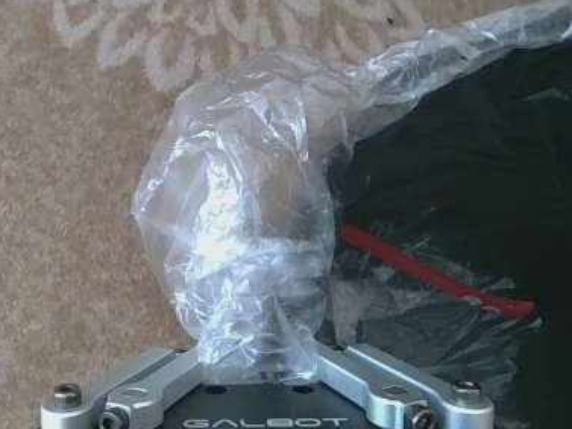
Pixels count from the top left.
**Question:** Is the surface at [163, 323] at a shallower depth than the surface at [281, 32]?
**Answer:** yep

**Question:** Tell me if the surface at [44, 131] is beyond 300 mm from the camera.
**Answer:** yep

**Question:** does the surface at [41, 64] exceed 200 mm in distance from the camera
**Answer:** yep

**Question:** Tell me the distance from the viewpoint to the surface at [46, 131]. Roughly is fine. Tell me briefly.
**Answer:** The surface at [46, 131] sits about 437 mm away.

